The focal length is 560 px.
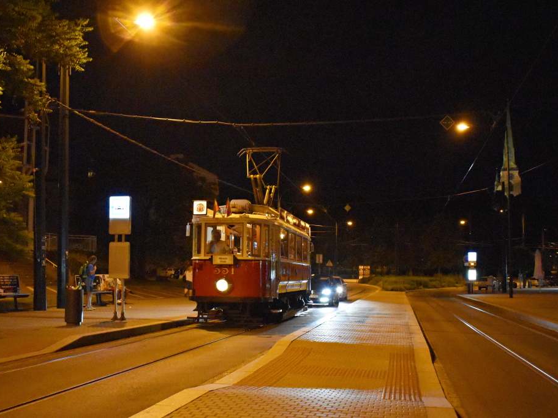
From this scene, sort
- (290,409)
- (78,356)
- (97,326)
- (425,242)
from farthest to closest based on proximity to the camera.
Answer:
1. (425,242)
2. (97,326)
3. (78,356)
4. (290,409)

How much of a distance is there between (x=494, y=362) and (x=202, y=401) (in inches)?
273

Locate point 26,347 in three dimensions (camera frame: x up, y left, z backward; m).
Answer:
(-2.55, 4.65, -10.43)

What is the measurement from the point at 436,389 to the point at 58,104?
14.5 metres

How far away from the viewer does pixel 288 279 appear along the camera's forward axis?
1862 cm

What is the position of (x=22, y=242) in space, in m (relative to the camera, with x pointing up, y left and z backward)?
(-1.11, 8.43, -18.67)

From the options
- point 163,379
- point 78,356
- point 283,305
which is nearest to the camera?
point 163,379

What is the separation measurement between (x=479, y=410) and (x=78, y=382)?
530 centimetres

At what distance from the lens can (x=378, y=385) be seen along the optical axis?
734 centimetres

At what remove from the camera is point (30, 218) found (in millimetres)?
31803

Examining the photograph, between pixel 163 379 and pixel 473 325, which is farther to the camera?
pixel 473 325

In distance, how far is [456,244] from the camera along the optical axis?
68065 millimetres

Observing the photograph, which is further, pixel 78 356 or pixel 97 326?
pixel 97 326

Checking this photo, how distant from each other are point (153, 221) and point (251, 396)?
111 feet

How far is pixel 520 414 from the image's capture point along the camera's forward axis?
6.64 meters

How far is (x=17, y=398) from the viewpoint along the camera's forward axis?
682 cm

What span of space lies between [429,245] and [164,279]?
35.9m

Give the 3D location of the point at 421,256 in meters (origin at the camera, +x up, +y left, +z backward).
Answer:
(-5.75, -17.40, -68.44)

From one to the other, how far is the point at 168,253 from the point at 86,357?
29303 millimetres

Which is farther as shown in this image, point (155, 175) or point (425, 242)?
point (425, 242)

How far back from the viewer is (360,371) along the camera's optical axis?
27.8 feet

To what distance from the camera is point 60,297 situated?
18089 mm

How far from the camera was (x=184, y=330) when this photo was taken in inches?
591
